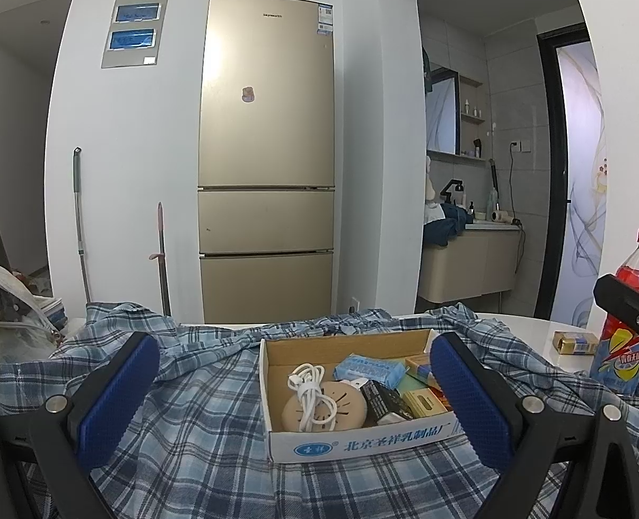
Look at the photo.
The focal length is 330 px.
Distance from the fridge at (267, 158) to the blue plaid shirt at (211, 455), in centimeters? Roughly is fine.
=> 107
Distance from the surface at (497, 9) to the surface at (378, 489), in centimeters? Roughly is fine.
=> 258
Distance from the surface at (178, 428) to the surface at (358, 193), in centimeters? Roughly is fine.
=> 151
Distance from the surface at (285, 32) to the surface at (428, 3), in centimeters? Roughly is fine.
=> 138
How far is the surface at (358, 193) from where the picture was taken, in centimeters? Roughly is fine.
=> 165
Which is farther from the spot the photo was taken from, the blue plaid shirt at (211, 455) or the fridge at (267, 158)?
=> fridge
